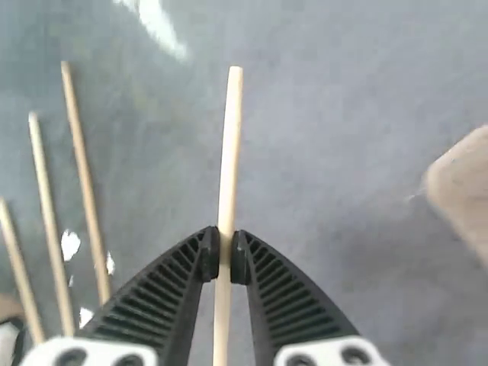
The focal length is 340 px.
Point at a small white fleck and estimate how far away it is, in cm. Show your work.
Position in the image: (70, 239)
Edges: (70, 231), (70, 259)
Size in pixels = 259 − 231 = 28 px
Physical size ≈ 1.9 cm
Depth = focal length × physical size ÷ size in pixels = 340 × 1.9 ÷ 28 = 23.1 cm
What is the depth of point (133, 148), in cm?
24.4
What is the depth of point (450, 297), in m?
0.22
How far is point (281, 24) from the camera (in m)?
0.26
